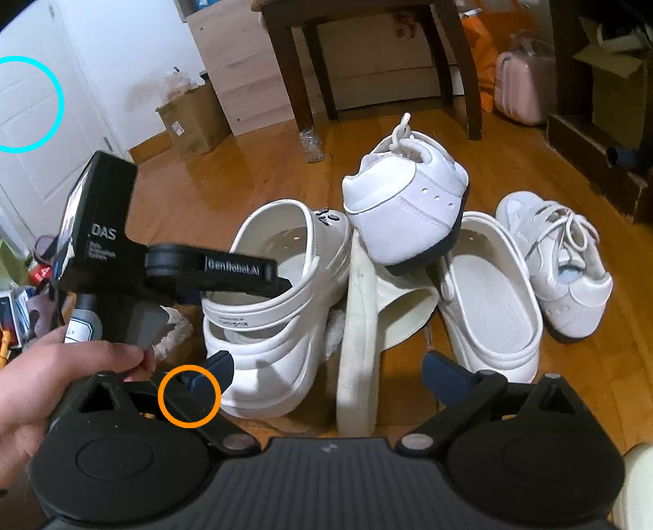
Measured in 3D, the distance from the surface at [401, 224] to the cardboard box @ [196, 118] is 1.10 m.
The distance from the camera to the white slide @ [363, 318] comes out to 0.25 m.
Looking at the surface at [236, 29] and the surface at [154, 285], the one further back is the surface at [236, 29].
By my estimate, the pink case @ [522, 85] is 0.54 m from the camera.
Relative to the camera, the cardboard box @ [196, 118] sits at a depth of 0.95 m.
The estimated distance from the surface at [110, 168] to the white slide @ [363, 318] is 0.22 m.
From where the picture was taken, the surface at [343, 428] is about 0.22 m away.
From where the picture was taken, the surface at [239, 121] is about 1.06 m away.
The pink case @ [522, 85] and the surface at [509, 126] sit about 0.13 m from each other.
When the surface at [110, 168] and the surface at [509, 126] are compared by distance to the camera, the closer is the surface at [110, 168].
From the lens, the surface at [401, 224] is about 0.21 m away.
